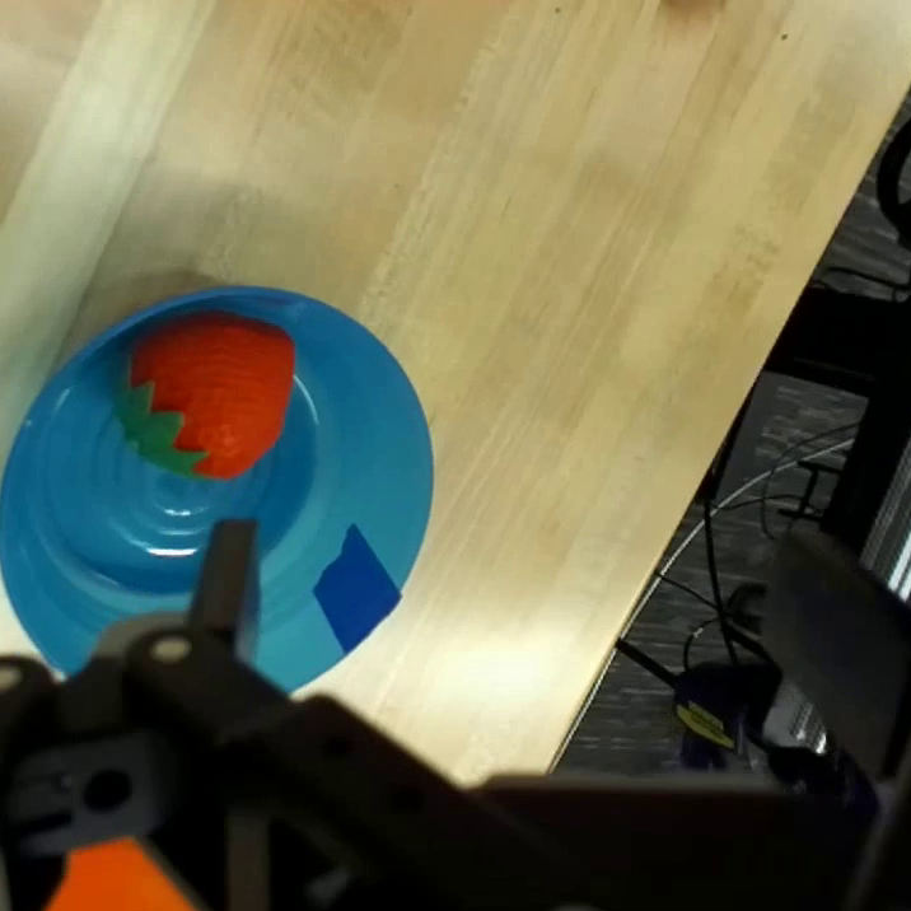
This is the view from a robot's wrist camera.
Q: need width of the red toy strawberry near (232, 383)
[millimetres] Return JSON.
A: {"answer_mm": 42}
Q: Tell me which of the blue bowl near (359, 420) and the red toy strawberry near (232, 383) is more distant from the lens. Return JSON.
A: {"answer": "blue bowl"}
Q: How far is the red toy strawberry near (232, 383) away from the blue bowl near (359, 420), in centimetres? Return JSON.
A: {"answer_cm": 5.6}
